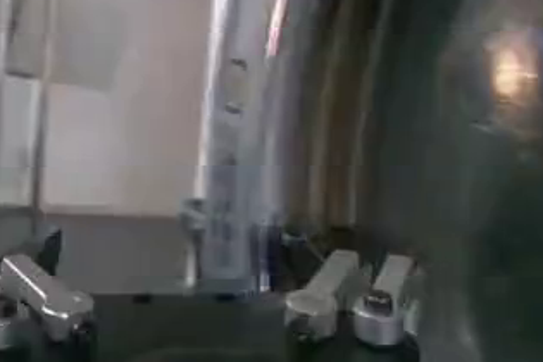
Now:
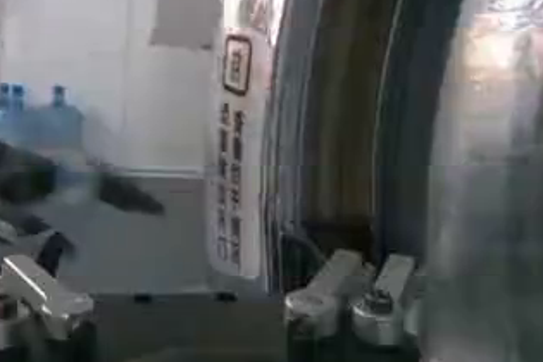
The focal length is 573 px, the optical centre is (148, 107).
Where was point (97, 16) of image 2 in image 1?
out of view
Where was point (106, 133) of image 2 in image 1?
out of view
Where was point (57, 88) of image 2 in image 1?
out of view
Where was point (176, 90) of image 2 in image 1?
out of view
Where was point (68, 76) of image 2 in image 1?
out of view
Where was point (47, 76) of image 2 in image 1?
out of view
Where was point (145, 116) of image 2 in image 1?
out of view
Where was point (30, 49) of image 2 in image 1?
out of view
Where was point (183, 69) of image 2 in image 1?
out of view
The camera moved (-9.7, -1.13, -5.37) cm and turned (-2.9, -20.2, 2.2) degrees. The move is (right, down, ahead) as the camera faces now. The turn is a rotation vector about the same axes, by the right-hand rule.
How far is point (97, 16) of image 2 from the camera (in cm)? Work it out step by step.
Match in image 1: out of view, so can't triangulate
Estimated depth ≈ 274.4 cm
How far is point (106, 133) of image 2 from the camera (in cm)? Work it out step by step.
Match in image 1: out of view, so can't triangulate
Estimated depth ≈ 276.3 cm
